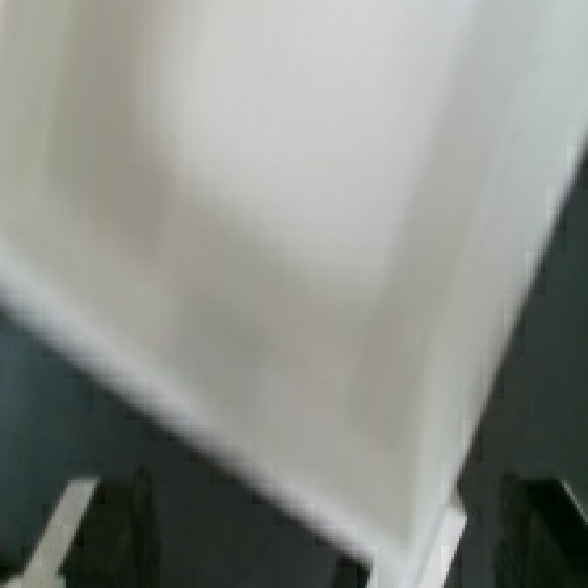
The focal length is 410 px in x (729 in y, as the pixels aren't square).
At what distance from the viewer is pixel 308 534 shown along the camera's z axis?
242 mm

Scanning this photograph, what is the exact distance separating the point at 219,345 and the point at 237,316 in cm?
1.4

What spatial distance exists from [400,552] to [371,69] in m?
0.142

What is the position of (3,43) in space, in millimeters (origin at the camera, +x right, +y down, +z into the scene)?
(-139, -65, 195)

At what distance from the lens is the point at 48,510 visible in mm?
241

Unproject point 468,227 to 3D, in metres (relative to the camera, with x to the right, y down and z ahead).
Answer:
(0.085, -0.018, 0.208)

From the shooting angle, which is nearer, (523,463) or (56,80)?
(56,80)

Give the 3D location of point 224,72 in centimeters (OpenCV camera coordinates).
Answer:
(-3.5, -5.8, 19.6)

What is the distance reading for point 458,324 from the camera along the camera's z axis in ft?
0.715

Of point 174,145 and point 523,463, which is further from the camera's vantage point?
point 523,463

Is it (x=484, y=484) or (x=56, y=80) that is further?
(x=484, y=484)

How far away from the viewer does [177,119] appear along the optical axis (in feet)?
0.658

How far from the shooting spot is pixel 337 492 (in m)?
0.236

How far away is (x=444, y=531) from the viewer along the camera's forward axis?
220mm

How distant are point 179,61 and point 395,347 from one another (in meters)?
0.135

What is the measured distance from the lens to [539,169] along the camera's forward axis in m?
0.203

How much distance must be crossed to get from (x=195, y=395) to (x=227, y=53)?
0.336 feet

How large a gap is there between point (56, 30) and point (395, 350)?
0.615ft

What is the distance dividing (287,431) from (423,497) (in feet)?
0.250

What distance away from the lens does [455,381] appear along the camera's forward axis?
22.4 cm

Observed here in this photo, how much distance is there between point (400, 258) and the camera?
21.2 centimetres
